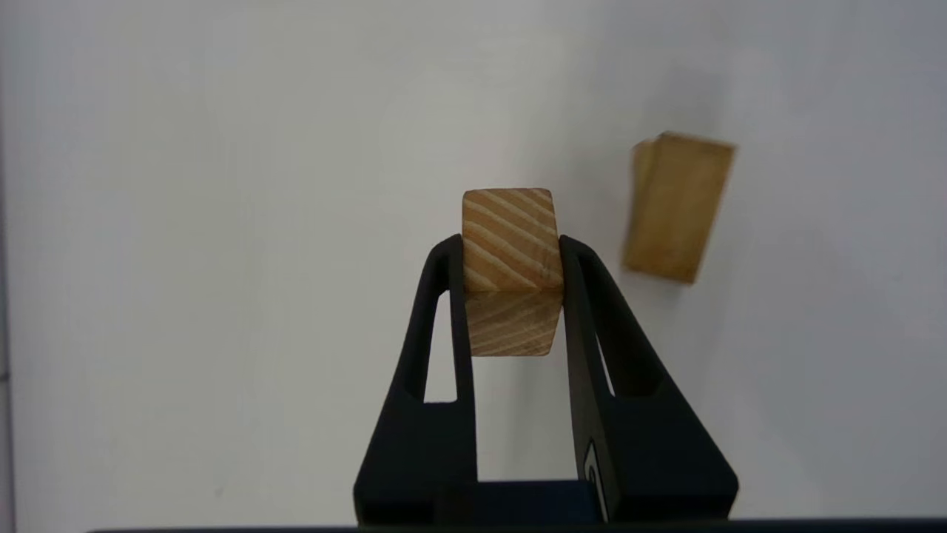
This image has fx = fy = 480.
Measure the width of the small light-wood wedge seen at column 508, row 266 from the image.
about 2.4 centimetres
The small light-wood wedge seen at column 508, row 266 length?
about 4.6 centimetres
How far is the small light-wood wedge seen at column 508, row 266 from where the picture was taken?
about 11.7 centimetres
